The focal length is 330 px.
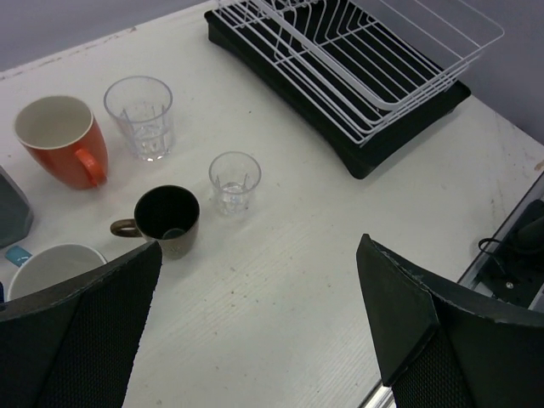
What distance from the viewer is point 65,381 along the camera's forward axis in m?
0.08

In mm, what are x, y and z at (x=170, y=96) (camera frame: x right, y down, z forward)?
(-139, -143, 428)

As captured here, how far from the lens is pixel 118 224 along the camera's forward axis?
0.35 meters

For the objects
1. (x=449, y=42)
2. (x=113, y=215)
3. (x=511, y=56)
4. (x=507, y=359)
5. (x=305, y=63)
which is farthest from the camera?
(x=449, y=42)

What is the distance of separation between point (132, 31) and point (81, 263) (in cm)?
48.1

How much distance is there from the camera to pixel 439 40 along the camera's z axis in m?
0.69

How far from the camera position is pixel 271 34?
0.59m

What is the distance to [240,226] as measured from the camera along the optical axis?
17.64 inches

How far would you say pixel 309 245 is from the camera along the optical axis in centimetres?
44.9

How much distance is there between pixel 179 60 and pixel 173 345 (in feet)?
1.55

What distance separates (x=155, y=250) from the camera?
135 millimetres

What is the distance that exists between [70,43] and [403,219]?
64.6cm

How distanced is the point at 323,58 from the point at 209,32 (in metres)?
0.30

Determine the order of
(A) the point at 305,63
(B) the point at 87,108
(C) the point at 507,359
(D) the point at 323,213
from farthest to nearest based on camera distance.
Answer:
(A) the point at 305,63 > (D) the point at 323,213 > (B) the point at 87,108 > (C) the point at 507,359

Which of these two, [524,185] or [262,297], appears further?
[524,185]

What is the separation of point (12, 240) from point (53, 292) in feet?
1.29

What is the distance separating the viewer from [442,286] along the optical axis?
9.4 cm

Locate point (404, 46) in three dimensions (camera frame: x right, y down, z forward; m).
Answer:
(0.243, -0.307, 0.629)

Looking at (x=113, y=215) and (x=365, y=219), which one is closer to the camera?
(x=113, y=215)

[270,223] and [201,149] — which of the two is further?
[201,149]

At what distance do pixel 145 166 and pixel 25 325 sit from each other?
437 mm

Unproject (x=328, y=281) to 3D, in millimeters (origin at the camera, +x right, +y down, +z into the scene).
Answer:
(66, 97, 429)

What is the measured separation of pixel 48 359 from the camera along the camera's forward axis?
7.3 centimetres
